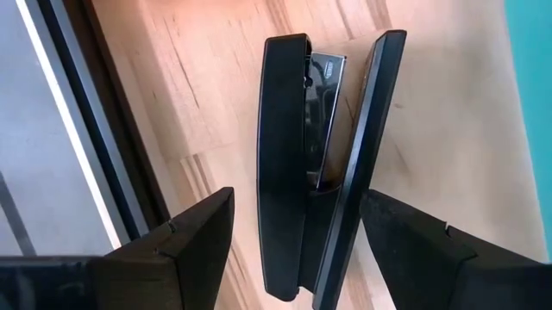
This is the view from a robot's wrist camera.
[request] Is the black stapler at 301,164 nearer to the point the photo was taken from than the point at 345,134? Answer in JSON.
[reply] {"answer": true}
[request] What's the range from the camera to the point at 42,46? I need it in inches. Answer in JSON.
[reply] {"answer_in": 5.4}
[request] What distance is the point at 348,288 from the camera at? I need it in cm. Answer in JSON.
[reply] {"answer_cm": 14.4}
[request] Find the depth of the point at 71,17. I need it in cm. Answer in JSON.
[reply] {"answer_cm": 13.6}
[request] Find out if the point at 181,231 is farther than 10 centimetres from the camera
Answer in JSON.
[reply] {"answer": false}
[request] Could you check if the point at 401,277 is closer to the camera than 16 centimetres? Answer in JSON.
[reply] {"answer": true}
